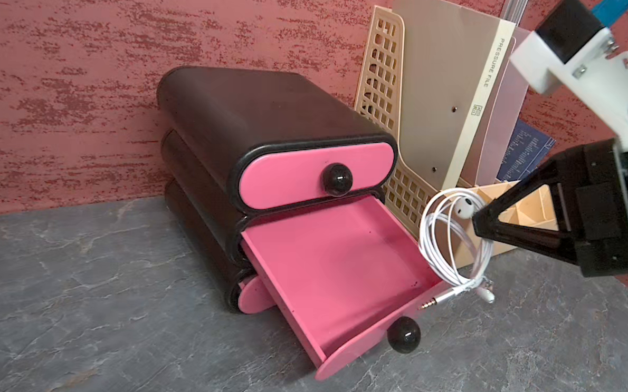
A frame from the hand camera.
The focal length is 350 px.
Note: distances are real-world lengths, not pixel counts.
<question>how far is it the point at (187, 135) to the point at (539, 35)
No need to be exact.</question>
<answer>The point at (539, 35) lies at a distance from the point at (187, 135) of about 31 cm.</answer>
<question>For this image, determine the depth of the point at (539, 35). No need to be exact.</question>
<answer>The distance from the camera to the point at (539, 35) is 20 cm.</answer>
<question>Please tell me the depth of the point at (272, 274) as seen from the camera. No need to be exact.</question>
<answer>Relative to the camera, the point at (272, 274) sits at a depth of 32 cm.</answer>
<question>What's the range from the camera to the point at (495, 293)? No need to be exact.</question>
<answer>The point at (495, 293) has a depth from the camera of 47 cm.</answer>
<question>The point at (581, 48) is less than 8 cm from camera, true?</question>
<answer>No.</answer>
<question>So how far away from us is the point at (187, 135) in this picture? No need to be exact.</question>
<answer>The point at (187, 135) sits 37 cm from the camera.</answer>
